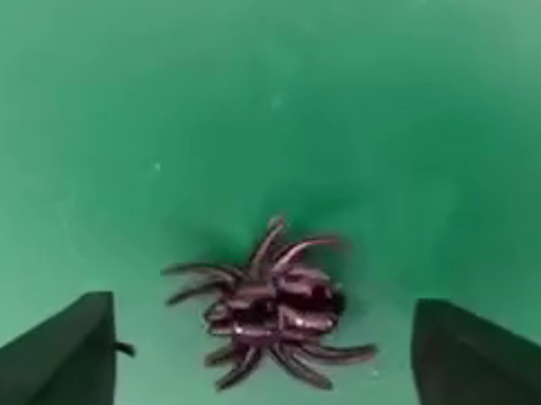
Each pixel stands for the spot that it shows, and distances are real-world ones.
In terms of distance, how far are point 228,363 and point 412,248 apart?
36 mm

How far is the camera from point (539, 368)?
8.0 cm

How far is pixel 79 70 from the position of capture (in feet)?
0.358

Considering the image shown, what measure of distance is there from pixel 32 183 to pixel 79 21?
0.090 ft

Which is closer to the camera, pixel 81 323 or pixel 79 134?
pixel 81 323

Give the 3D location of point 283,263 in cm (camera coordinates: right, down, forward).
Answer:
(0.2, 1.0, 11.6)

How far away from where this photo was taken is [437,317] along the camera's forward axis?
9.8 cm

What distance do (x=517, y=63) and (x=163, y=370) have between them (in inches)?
2.94

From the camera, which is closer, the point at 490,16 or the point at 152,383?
the point at 490,16

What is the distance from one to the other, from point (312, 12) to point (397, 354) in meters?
0.056

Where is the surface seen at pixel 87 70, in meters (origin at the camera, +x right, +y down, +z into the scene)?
(-0.028, -0.020, 0.109)

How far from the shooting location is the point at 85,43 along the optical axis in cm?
10.8

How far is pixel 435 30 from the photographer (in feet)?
0.345

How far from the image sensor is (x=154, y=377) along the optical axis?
0.407 feet

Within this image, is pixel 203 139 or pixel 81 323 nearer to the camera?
pixel 81 323

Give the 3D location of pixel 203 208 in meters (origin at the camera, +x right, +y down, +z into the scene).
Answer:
(-0.011, 0.001, 0.115)

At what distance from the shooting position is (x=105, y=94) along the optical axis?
4.33 inches

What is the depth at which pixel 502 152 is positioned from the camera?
11.0 cm

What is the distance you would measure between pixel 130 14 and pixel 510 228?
0.217ft

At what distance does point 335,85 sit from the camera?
0.355ft
